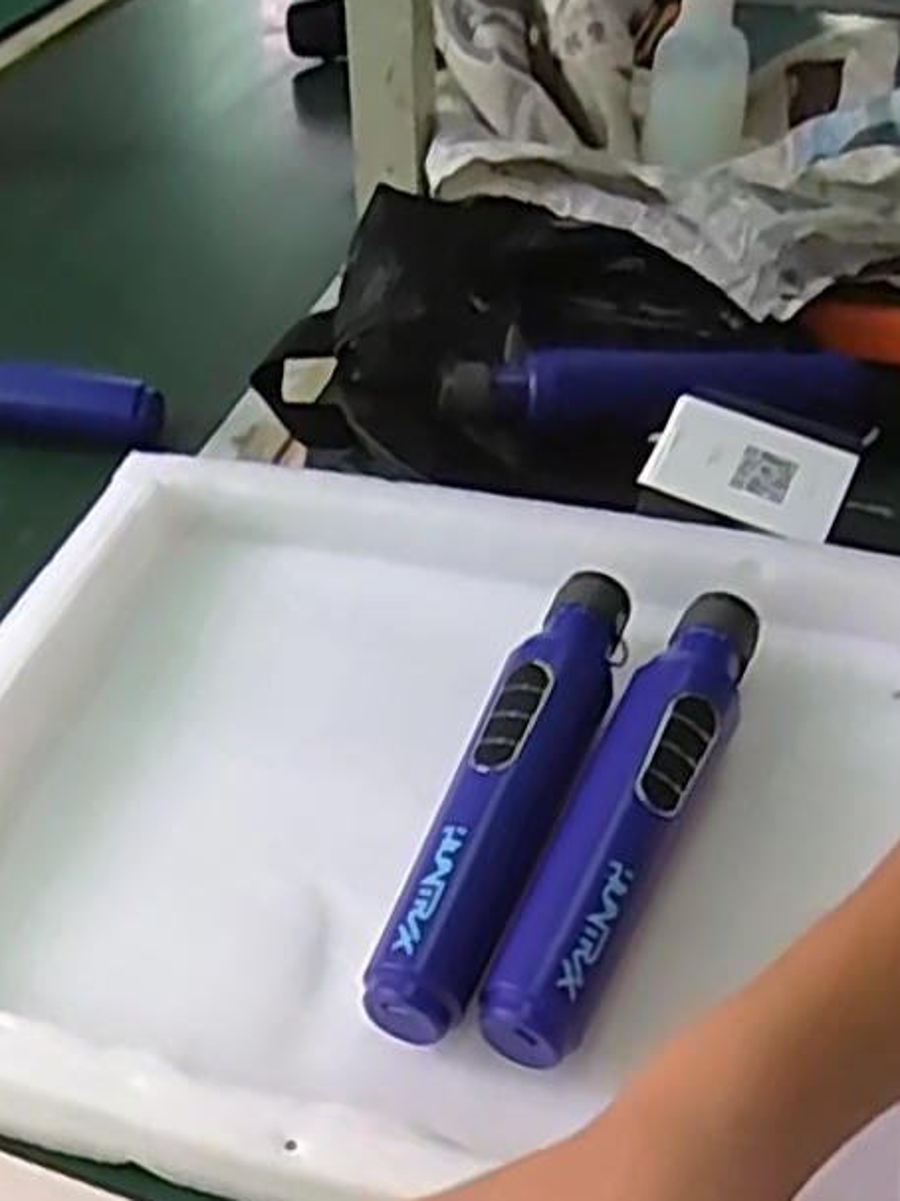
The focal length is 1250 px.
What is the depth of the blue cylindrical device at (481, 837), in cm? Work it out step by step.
Opposite edges: (607, 576), (393, 1037)
Physical size ≈ 17.0 cm
Size in pixels = √((607 - 393)² + (1037 - 576)²) = 508 px
Depth = focal length · physical size / size in pixels = 1250 · 17.0 / 508 = 41.8 cm
